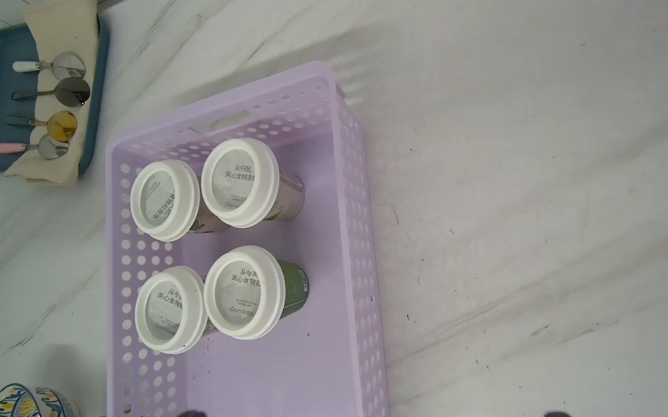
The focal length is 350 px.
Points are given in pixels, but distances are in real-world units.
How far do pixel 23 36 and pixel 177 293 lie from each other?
58.4cm

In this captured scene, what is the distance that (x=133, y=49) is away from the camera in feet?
1.711

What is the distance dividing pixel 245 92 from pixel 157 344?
214 mm

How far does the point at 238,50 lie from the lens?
0.432m

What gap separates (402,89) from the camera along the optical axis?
1.080 feet

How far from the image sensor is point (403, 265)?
306 millimetres

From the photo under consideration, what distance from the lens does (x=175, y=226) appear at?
0.332 meters

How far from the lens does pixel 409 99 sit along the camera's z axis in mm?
325

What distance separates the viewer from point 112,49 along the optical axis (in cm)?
54.5

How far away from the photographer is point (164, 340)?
319 mm

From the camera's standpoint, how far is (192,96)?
0.455 meters

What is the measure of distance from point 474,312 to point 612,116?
7.03 inches

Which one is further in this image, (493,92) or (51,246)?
(51,246)

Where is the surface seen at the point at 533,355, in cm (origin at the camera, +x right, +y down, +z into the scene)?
(15.7, 10.8, 24.8)

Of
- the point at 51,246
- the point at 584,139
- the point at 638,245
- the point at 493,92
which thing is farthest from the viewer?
the point at 51,246

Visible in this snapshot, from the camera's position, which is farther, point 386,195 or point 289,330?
point 289,330

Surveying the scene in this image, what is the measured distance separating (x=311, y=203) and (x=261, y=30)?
20.2 cm

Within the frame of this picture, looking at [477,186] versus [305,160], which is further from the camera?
[305,160]

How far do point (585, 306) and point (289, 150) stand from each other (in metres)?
0.301

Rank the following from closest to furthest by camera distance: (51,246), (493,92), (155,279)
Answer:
(493,92)
(155,279)
(51,246)

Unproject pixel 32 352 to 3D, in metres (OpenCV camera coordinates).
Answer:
(-0.428, 0.195, 0.538)

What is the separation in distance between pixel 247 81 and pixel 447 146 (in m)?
0.242

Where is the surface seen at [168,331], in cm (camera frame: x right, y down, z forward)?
(-14.9, 10.6, 33.0)
